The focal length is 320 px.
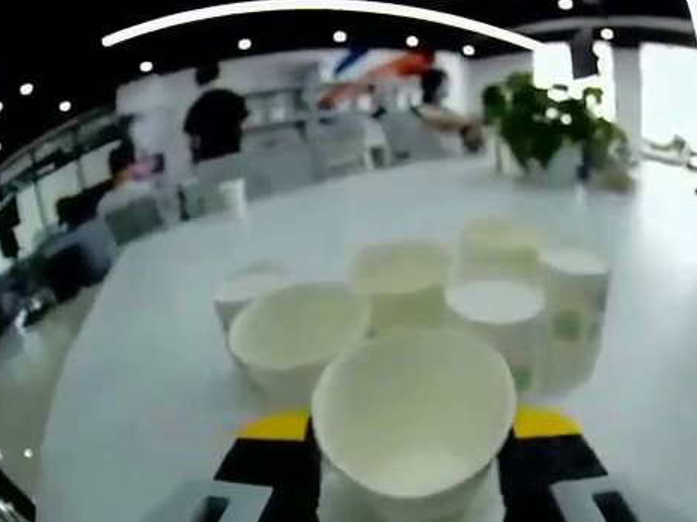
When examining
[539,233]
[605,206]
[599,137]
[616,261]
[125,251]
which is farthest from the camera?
[125,251]

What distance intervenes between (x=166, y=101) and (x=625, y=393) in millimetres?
5057

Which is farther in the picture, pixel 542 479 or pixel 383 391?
pixel 383 391

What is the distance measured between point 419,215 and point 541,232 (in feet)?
0.719

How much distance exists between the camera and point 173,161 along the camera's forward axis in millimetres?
2480

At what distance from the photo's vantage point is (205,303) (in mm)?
375

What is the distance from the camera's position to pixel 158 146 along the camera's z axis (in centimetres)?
236.8

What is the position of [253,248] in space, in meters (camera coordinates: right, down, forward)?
(-0.164, -0.021, 0.536)

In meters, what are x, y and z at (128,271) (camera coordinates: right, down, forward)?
(-0.476, 0.016, 0.569)

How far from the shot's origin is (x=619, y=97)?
3095 mm

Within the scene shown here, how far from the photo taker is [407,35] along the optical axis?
4650 millimetres

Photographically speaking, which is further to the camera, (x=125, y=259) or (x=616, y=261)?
(x=125, y=259)

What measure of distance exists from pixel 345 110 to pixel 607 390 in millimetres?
5502

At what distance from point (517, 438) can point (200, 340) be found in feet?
0.991

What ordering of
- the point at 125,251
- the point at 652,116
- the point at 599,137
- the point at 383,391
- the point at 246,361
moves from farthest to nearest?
the point at 652,116 > the point at 125,251 > the point at 599,137 > the point at 246,361 > the point at 383,391

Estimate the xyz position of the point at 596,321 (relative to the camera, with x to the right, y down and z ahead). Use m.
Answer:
(0.151, 0.036, 0.151)

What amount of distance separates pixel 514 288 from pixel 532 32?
573.0cm

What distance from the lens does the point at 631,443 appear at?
108 millimetres

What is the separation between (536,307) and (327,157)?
104.8 centimetres

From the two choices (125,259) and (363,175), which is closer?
(125,259)

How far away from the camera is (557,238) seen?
15.27 inches

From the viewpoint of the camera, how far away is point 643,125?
114.28 inches

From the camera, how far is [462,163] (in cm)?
113.9
